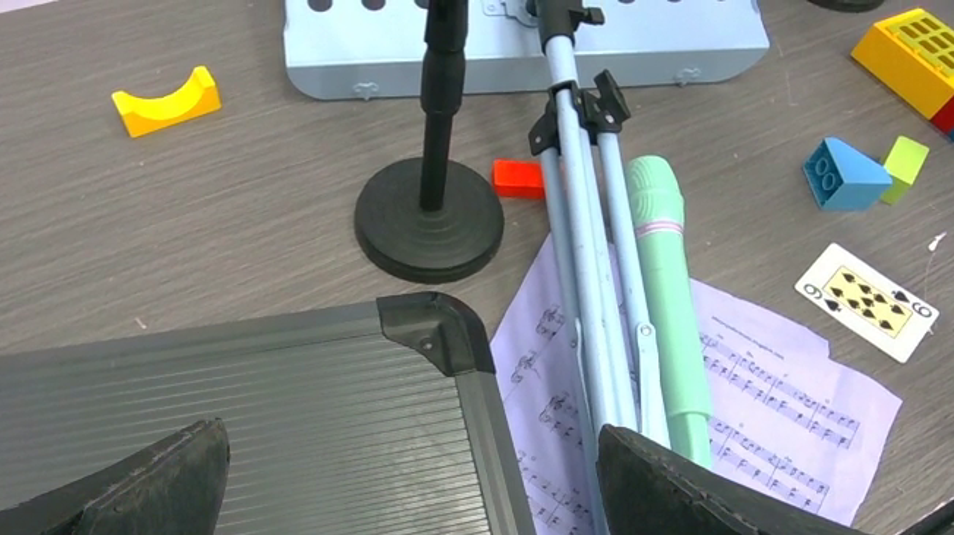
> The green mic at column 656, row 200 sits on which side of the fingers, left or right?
Right for the green mic at column 656, row 200.
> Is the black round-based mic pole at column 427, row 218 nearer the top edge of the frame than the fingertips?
Yes.
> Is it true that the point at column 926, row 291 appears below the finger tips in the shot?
No.
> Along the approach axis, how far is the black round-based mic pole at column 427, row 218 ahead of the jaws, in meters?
Approximately 0.280 m.
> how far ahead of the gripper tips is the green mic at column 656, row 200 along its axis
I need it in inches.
11.1 in ahead.
